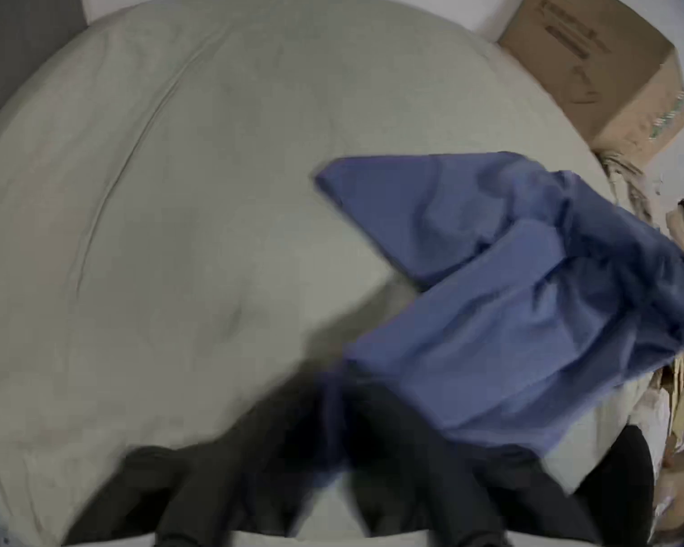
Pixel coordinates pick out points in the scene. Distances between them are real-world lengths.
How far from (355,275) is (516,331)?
0.392 ft

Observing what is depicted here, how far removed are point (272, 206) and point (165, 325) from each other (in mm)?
89

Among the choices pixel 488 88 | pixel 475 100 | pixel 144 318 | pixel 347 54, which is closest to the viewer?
pixel 144 318

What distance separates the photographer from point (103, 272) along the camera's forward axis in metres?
0.104

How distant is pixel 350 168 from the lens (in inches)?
6.40

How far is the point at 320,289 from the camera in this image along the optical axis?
0.134 m

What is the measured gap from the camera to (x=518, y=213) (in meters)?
0.175

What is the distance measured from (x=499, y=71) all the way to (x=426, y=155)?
493 mm

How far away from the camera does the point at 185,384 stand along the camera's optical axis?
0.105m

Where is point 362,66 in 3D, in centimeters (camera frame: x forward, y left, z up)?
(22.4, -2.7, 23.1)

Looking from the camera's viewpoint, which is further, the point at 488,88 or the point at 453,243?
the point at 488,88

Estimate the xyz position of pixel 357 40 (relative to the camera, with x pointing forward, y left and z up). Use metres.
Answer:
(0.254, -0.026, 0.318)

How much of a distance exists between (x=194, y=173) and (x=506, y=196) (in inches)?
9.39

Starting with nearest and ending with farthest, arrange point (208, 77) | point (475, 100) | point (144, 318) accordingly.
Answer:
point (144, 318) → point (208, 77) → point (475, 100)

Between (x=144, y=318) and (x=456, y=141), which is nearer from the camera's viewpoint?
(x=144, y=318)

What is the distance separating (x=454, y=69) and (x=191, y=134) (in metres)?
0.389

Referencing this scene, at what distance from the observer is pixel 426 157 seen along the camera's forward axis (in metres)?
0.183

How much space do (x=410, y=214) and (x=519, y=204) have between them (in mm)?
111

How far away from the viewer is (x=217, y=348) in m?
0.114

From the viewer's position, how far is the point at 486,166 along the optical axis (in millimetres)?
197

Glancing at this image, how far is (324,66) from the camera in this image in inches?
8.16

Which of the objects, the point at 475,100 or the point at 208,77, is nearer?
the point at 208,77

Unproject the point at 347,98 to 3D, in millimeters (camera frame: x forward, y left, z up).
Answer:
(193, -7, 156)
